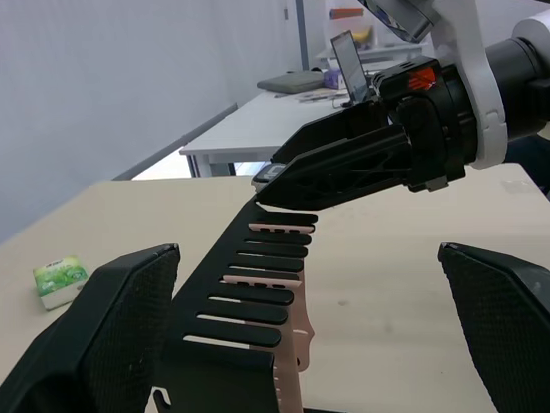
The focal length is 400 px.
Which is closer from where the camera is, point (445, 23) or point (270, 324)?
point (270, 324)

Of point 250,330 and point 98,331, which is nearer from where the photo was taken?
point 98,331

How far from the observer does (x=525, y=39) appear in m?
0.189

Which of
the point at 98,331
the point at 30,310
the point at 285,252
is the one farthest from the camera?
the point at 30,310

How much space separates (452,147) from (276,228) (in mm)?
85

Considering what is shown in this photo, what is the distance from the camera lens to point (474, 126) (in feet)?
0.561

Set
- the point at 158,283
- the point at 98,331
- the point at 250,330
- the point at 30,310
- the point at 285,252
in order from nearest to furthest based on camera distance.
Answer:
the point at 98,331
the point at 158,283
the point at 250,330
the point at 285,252
the point at 30,310

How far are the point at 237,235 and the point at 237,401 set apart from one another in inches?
2.74

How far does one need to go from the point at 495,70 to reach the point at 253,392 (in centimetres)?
17.3

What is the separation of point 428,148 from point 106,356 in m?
0.149

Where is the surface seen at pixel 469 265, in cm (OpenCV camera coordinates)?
(4.4, 1.3, 8.8)

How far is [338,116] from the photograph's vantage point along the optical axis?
217 mm

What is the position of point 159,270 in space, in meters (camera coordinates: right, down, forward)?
(-0.026, 0.014, 0.089)

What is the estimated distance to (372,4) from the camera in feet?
0.569

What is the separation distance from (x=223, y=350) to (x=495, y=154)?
0.144m

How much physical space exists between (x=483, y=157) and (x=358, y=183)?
6.1cm

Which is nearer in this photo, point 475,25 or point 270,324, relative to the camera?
point 270,324

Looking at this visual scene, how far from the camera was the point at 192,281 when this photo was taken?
0.150m

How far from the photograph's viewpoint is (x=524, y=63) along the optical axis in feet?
0.592

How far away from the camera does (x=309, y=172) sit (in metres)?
0.170

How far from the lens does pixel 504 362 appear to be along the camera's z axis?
0.244ft

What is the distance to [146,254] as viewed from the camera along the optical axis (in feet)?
0.288

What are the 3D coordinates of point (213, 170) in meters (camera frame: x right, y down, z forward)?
(-0.174, -0.101, 1.124)
